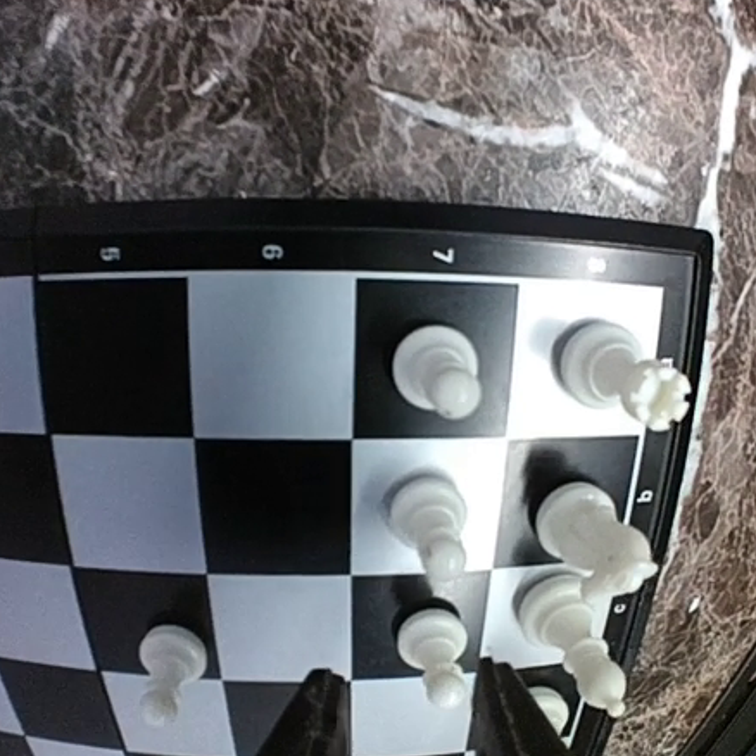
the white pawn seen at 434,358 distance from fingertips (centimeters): 5.9
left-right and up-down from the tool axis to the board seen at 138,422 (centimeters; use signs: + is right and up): -5.4, 3.4
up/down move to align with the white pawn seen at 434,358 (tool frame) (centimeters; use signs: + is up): 4.7
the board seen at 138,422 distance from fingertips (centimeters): 7.2
